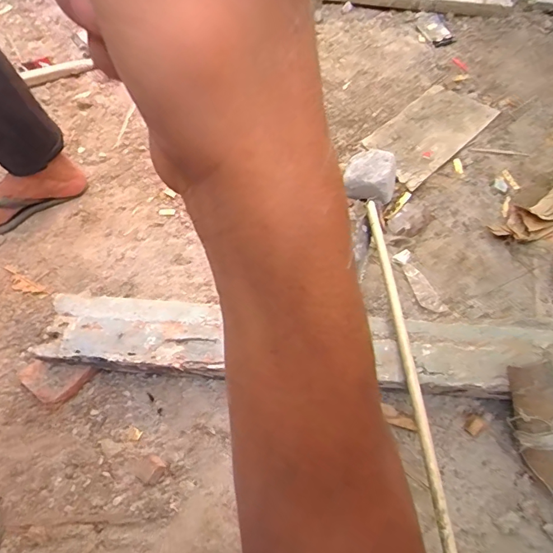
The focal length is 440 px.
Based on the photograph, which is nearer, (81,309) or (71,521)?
(71,521)

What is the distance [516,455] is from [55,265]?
839 millimetres

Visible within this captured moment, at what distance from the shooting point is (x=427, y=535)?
559 millimetres

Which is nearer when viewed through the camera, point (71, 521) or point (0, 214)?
point (71, 521)

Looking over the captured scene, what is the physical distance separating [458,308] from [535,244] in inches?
9.44

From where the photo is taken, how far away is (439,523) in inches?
20.38

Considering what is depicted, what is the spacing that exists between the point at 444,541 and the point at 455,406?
23.7 centimetres

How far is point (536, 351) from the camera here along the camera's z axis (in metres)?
0.660

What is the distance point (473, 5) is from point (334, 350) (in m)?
1.504

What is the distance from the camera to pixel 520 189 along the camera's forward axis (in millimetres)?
936

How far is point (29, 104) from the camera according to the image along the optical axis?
27.89 inches

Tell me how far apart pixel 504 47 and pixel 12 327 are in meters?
1.383

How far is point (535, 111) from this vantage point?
3.577 ft

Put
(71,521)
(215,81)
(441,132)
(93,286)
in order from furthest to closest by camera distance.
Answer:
(441,132) > (93,286) > (71,521) > (215,81)

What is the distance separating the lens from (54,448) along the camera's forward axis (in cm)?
63.6

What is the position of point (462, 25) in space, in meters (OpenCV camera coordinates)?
(0.528, -0.712, 1.280)

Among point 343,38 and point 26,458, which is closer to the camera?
point 26,458

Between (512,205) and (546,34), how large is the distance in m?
0.671

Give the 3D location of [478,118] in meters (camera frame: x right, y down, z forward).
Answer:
(0.482, -0.374, 1.062)

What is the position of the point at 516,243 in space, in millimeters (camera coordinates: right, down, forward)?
(463, -62, 848)

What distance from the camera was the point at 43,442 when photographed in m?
0.642

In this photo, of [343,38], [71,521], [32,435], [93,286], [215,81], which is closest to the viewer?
[215,81]

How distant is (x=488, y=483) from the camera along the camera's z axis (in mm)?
641
